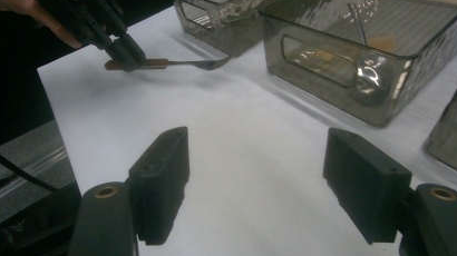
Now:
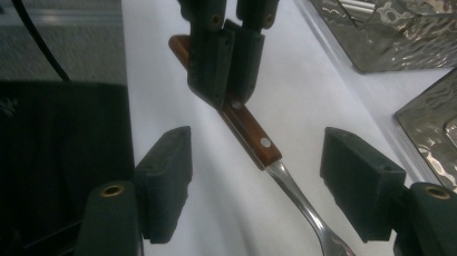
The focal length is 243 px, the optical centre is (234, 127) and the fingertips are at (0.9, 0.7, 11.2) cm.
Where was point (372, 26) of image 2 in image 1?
[217, 27]
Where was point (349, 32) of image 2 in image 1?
[213, 37]
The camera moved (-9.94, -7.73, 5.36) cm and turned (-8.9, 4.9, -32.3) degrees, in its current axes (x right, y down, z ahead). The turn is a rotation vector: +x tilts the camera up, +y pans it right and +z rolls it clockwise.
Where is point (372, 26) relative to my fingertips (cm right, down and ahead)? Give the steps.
In image 1: (217, 27)
Lens distortion: small
Without the rotation = (217, 27) rotated by (8.9, -4.9, 32.3) degrees = (267, -17)
Parallax in x = 267 − 372 = -105 px
Pixels from centre = 267 − 234 = 33 px
Depth = (focal length × move right − pixels from centre × move ahead) / parallax = (243 × (-9.94) − 33 × 5.36) / (-105) = (-2415.42 − 176.88) / (-105) = -2592.3 / (-105) = 24.7 cm
Right of the camera = (x − centre x) × depth / focal length = (372 − 234) × 24.7 / 243 = 14.0 cm
Down from the camera = (y − centre y) × depth / focal length = (26 − 127) × 24.7 / 243 = -10.3 cm
Offset = (right, down, depth) − fingertips = (14.0, -10.3, 24.7) − (0.9, 0.7, 11.2) = (13.1, -11.0, 13.5) cm
Between the fingers? no
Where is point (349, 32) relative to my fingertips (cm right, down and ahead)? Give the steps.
In image 1: (213, 37)
Lens distortion: small
Without the rotation = (213, 37) rotated by (8.9, -4.9, 32.3) degrees = (257, -10)
Parallax in x = 257 − 349 = -92 px
Pixels from centre = 257 − 234 = 23 px
Depth = (focal length × move right − pixels from centre × move ahead) / parallax = (243 × (-9.94) − 23 × 5.36) / (-92) = (-2415.42 − 123.28) / (-92) = -2538.7 / (-92) = 27.6 cm
Right of the camera = (x − centre x) × depth / focal length = (349 − 234) × 27.6 / 243 = 13.1 cm
Down from the camera = (y − centre y) × depth / focal length = (32 − 127) × 27.6 / 243 = -10.8 cm
Offset = (right, down, depth) − fingertips = (13.1, -10.8, 27.6) − (0.9, 0.7, 11.2) = (12.2, -11.5, 16.4) cm
Between the fingers? no
